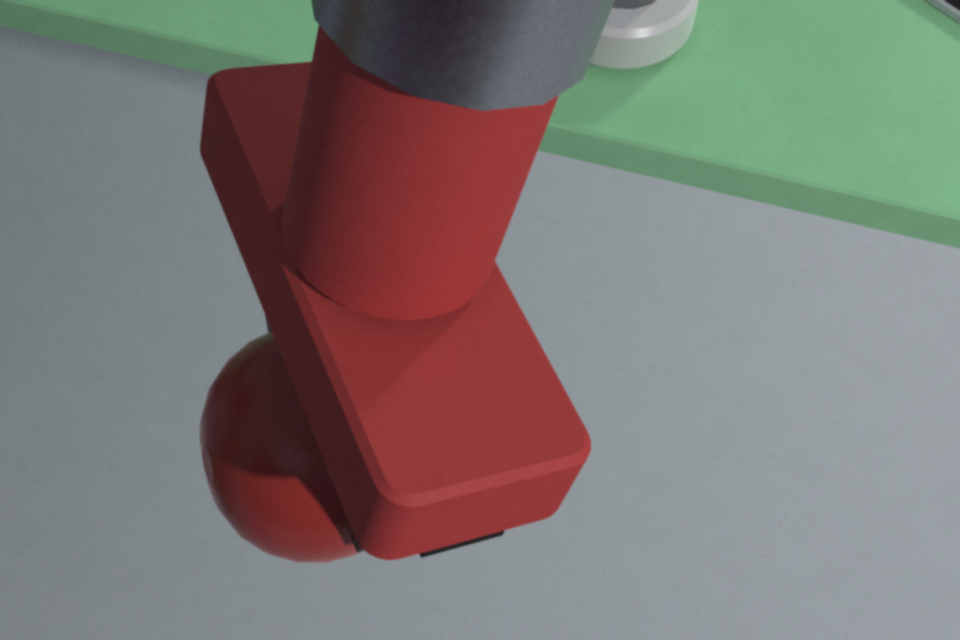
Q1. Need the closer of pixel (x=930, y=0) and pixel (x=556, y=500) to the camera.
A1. pixel (x=556, y=500)

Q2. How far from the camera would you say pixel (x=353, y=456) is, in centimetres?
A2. 26.7

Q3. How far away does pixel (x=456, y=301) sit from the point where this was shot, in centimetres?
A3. 28.5

